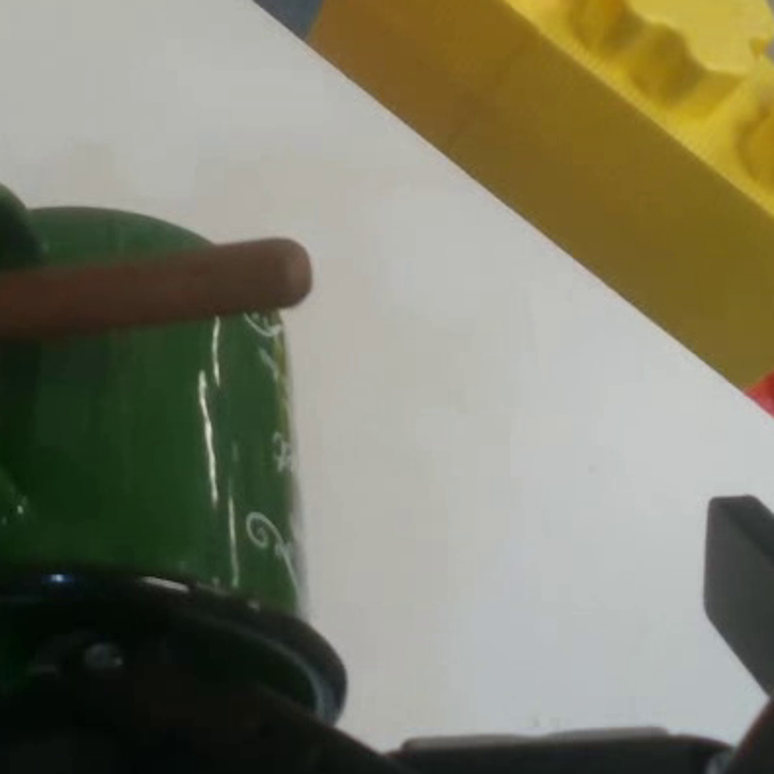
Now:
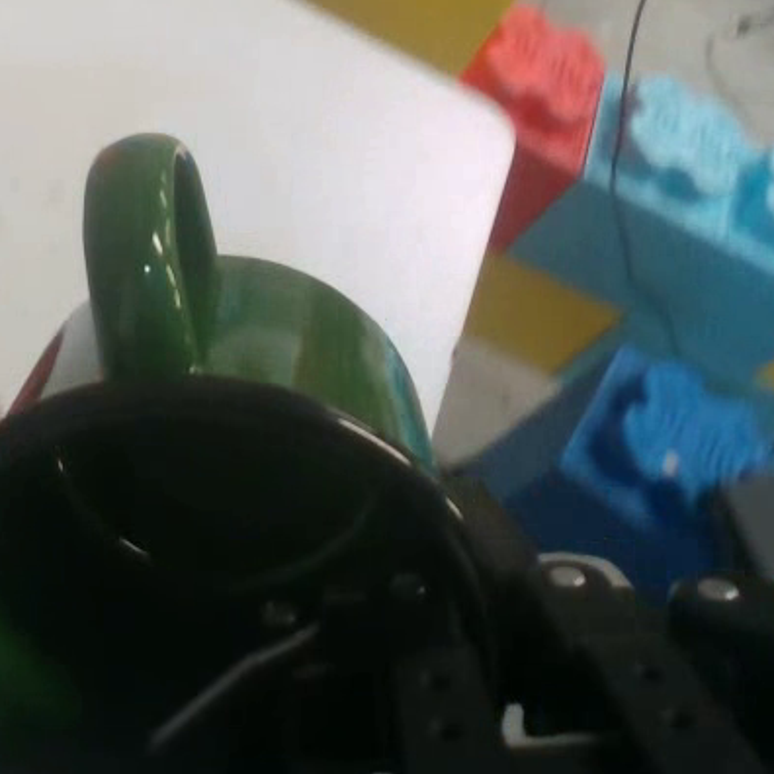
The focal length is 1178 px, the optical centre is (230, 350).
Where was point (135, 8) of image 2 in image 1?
[428, 281]
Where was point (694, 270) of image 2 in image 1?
out of view
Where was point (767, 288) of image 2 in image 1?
out of view
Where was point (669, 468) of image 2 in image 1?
out of view
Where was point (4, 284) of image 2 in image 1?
hidden
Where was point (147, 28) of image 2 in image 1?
[437, 307]
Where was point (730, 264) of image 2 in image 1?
out of view
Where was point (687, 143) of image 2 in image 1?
out of view
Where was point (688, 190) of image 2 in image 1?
out of view
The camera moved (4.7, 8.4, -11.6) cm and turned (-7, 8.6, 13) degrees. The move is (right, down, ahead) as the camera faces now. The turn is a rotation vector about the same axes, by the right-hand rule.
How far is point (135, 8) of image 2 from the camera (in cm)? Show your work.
Match in image 1: (428, 281)
Lens distortion: small
With the camera's turn undone = (428, 281) rotated by (7, -8.6, -13) degrees = (215, 114)
Parallax in y = 114 − 8 = 106 px
Pixels from centre = 114 − 350 = -236 px
Depth = (focal length × move down − pixels from centre × move ahead) / parallax = (1178 × 8.4 − (-236) × (-11.6)) / 106 = (9895.2 − 2737.6) / 106 = 7157.6 / 106 = 67.5 cm
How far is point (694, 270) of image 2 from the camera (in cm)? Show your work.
Match in image 1: out of view, so can't triangulate
Depth by eye ≈ 120.6 cm
